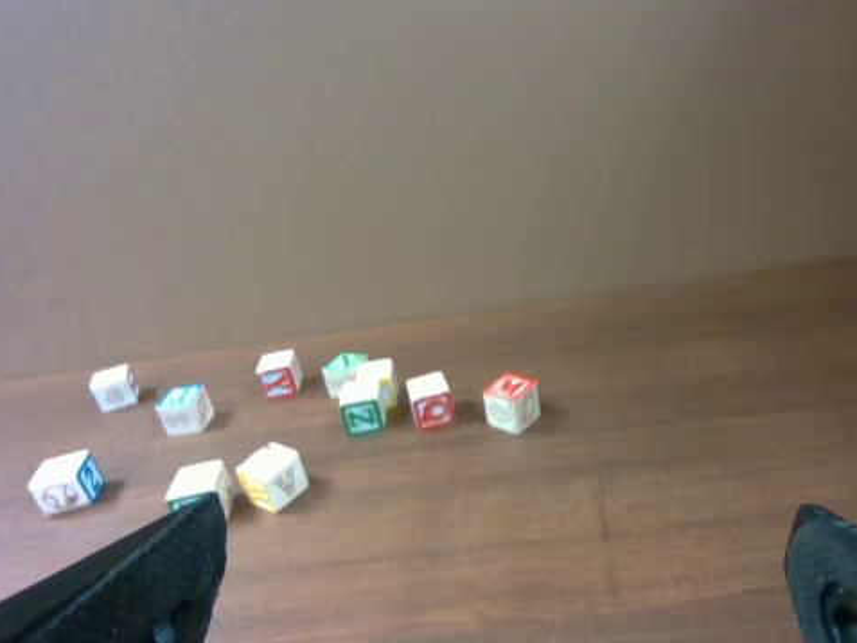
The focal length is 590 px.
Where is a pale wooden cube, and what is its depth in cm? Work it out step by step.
Position in the image: (67, 484)
Edges: (58, 456), (73, 509)
Apparent size = √((73 - 58)² + (509 - 456)²) = 55 px
Actual size ≈ 4.0 cm
Distance from the camera = focal length × actual size / apparent size = 590 × 4.0 / 55 = 42.9 cm
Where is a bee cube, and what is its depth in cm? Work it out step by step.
Position in the image: (185, 406)
Edges: (177, 389), (192, 431)
Apparent size = √((192 - 177)² + (431 - 389)²) = 45 px
Actual size ≈ 3.7 cm
Distance from the camera = focal length × actual size / apparent size = 590 × 3.7 / 45 = 48.5 cm
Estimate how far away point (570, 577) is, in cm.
30.5
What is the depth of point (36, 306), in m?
0.612
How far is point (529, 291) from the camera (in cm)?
63.0
